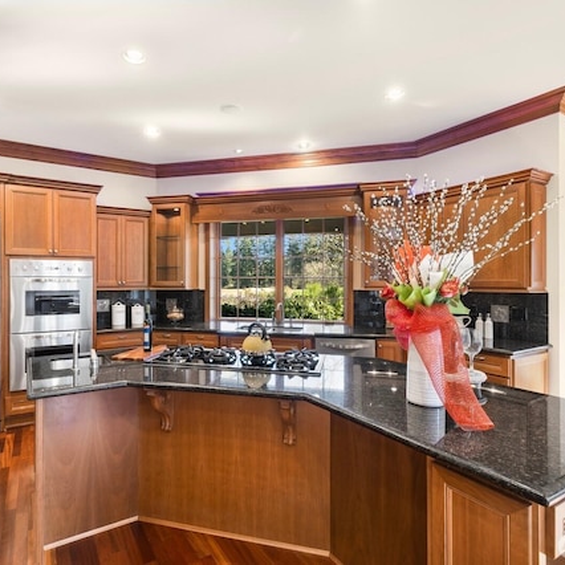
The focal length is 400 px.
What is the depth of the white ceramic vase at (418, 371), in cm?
160.4
